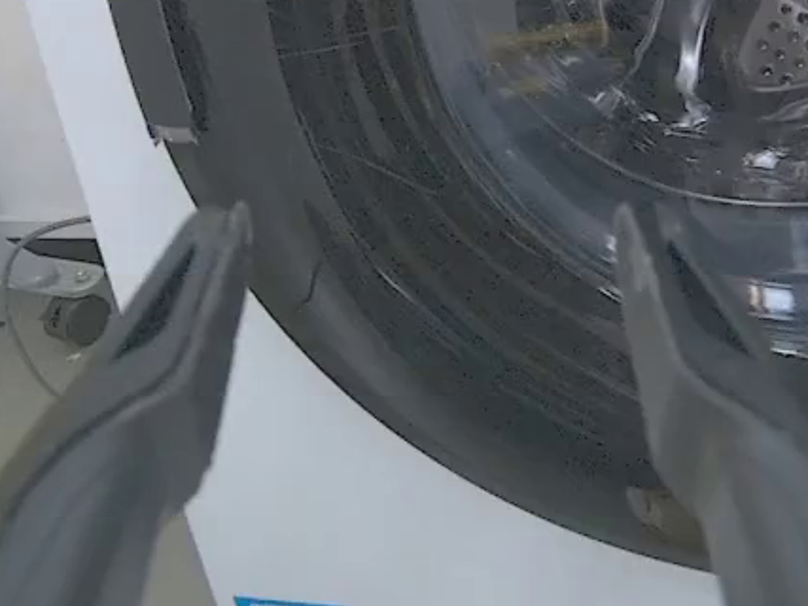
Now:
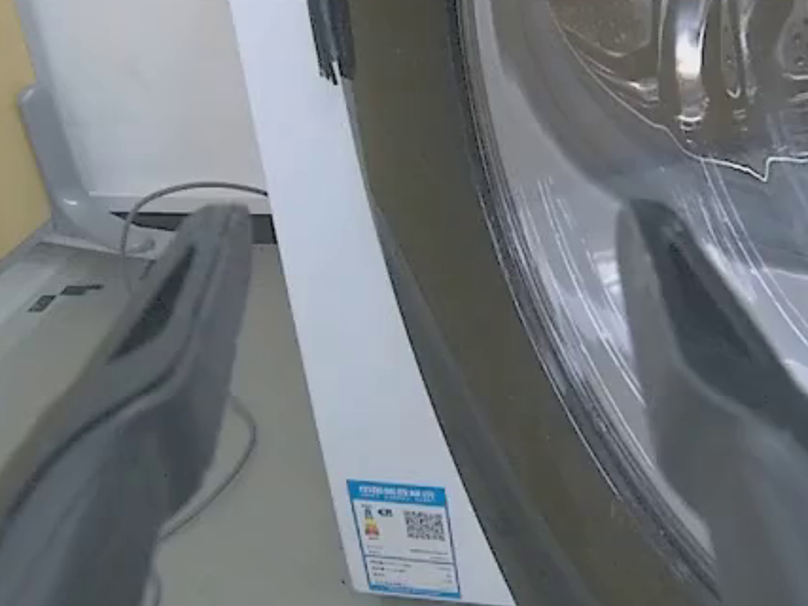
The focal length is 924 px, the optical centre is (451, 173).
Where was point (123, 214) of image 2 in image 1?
[23, 242]
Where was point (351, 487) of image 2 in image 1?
[240, 605]
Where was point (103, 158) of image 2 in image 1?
[3, 178]
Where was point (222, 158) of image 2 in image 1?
hidden
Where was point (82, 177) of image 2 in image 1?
out of view
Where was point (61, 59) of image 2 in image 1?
out of view
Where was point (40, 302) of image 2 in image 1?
out of view
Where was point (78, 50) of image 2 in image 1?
out of view
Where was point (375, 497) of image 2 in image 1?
out of view
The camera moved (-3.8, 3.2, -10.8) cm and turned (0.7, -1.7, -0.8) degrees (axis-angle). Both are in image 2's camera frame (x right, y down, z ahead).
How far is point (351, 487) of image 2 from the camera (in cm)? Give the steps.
Same point in image 1: (240, 605)
Lens distortion: small
Without the rotation = (240, 605) rotated by (-0.7, 1.7, 0.8) degrees = (261, 613)
Parallax in y = 613 - 487 = 126 px
Pixels from centre = 613 - 173 = 440 px
Depth = (focal length * move down - pixels from centre * move ahead) / parallax = (924 * 3.2 - 440 * (-10.8)) / 126 = (2956.8 - (-4752)) / 126 = 7708.8 / 126 = 61.2 cm
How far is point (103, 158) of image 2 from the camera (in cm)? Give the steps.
Same point in image 1: (3, 178)
Lens distortion: small
Without the rotation = (3, 178) rotated by (-0.7, 1.7, 0.8) degrees = (36, 183)
Parallax in x = 36 - 103 = -67 px
Pixels from centre = 36 - 451 = -415 px
Depth = (focal length * move right - pixels from centre * move ahead) / parallax = (924 * (-3.8) - (-415) * (-10.8)) / (-67) = (-3511.2 - 4482) / (-67) = -7993.2 / (-67) = 119.3 cm
